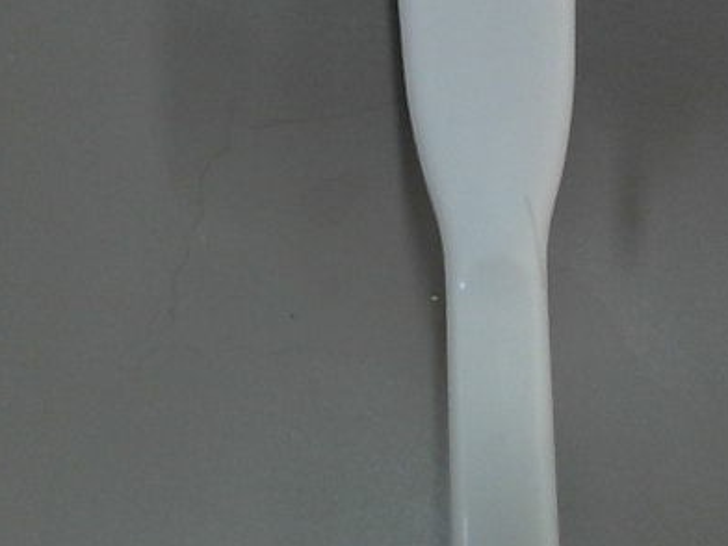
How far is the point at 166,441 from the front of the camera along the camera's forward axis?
283mm

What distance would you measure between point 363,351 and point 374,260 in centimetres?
2.9

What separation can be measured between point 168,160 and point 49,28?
0.163 ft

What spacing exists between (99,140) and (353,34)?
0.082 metres

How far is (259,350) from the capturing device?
27.0 cm

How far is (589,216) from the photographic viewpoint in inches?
9.62

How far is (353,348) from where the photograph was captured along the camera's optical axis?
0.872 ft

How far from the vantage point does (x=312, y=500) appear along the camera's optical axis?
28.2 centimetres

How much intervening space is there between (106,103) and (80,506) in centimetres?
13.2

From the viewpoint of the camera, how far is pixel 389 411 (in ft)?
0.887

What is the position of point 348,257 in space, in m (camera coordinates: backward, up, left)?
(-0.257, 0.005, 0.005)

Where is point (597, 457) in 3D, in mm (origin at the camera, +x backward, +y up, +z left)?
(-266, -57, -72)

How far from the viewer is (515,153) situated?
0.204 metres

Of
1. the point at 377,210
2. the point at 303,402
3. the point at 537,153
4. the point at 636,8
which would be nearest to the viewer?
the point at 537,153

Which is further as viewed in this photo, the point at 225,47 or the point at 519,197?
the point at 225,47

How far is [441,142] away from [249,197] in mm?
72

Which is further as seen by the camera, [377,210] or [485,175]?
[377,210]

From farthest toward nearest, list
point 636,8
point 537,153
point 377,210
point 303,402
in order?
point 303,402
point 377,210
point 636,8
point 537,153

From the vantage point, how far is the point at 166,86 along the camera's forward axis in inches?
9.80

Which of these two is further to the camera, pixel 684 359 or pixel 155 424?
pixel 155 424

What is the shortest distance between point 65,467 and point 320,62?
0.508 feet

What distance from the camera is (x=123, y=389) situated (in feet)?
0.916

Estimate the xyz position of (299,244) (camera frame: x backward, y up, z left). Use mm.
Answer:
(-258, 9, 19)
